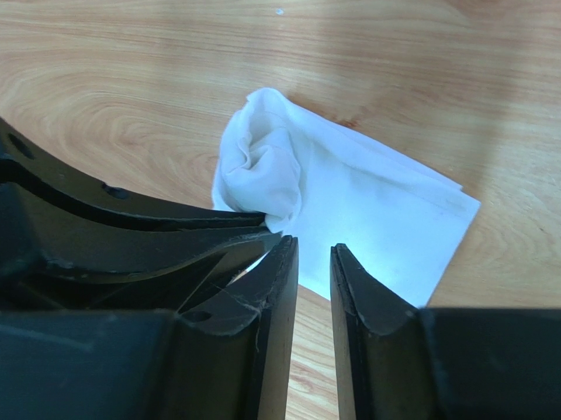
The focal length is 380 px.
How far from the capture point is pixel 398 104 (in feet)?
0.509

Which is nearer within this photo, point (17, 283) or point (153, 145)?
point (17, 283)

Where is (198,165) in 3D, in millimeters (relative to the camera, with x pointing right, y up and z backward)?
(-45, 25, -216)

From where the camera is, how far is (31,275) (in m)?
0.080

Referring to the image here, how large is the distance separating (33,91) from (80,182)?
0.203 m

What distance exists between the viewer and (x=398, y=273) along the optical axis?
0.564 ft

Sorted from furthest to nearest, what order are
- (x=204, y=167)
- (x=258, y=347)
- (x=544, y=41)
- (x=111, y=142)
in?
(x=111, y=142) → (x=204, y=167) → (x=544, y=41) → (x=258, y=347)

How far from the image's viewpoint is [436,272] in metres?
0.163

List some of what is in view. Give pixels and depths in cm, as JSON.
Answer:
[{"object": "white underwear", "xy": [366, 206], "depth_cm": 17.3}, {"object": "wooden table", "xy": [558, 97], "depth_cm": 12.7}]

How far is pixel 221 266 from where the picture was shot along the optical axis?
15.5cm

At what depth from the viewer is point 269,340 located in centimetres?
8.3

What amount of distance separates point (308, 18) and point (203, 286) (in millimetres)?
123

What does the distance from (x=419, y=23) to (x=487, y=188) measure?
7.2 cm

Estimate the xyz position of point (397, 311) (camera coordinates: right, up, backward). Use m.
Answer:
(0.025, -0.022, -0.078)

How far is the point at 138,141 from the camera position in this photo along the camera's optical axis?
0.234 meters

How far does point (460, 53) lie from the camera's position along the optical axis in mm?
139

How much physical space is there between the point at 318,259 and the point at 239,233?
51mm

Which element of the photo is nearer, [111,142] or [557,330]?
[557,330]
